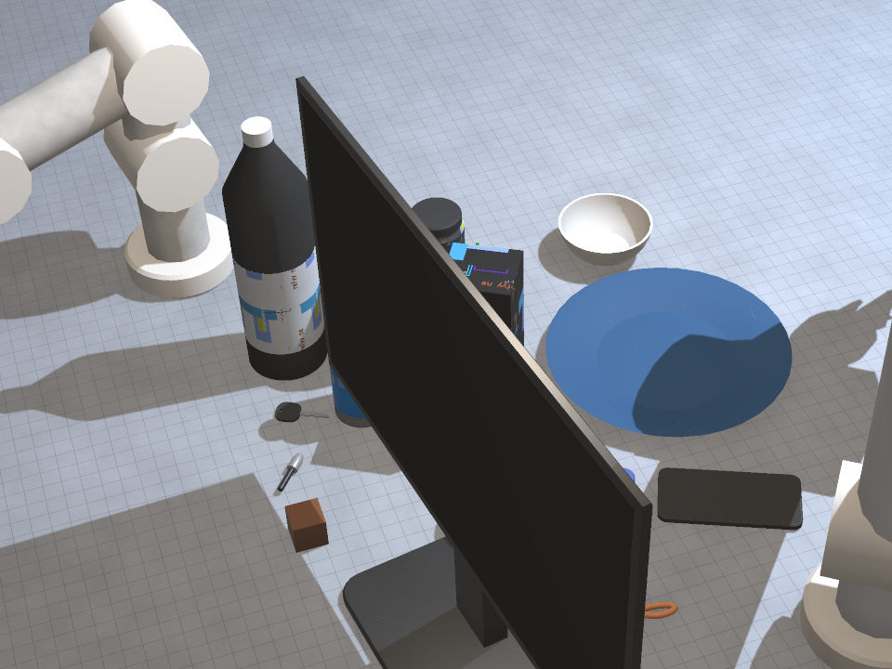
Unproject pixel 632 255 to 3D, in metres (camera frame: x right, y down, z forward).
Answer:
(0.214, -0.090, 1.905)

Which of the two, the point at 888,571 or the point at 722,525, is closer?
the point at 888,571

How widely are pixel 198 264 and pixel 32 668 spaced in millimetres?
543

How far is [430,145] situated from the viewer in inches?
83.35

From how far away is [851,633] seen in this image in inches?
59.11

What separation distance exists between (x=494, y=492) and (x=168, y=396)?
1.963 ft

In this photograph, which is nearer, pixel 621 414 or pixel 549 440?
pixel 549 440

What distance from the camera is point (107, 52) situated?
1738mm

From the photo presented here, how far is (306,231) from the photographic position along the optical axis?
1701mm

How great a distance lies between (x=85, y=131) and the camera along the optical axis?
5.711ft

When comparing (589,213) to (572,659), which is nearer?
(572,659)

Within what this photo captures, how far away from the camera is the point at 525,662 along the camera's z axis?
4.992 ft

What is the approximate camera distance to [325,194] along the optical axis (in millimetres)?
1457

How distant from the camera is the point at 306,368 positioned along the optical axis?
181.2 centimetres

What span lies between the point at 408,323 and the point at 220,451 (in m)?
0.446

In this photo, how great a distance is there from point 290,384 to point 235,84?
58.7cm

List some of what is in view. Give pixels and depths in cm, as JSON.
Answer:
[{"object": "phone", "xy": [729, 498], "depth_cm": 165.8}, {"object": "plate", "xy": [668, 352], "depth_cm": 182.0}]

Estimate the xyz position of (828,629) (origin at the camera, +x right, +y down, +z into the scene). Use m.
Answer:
(0.347, 0.268, 1.505)
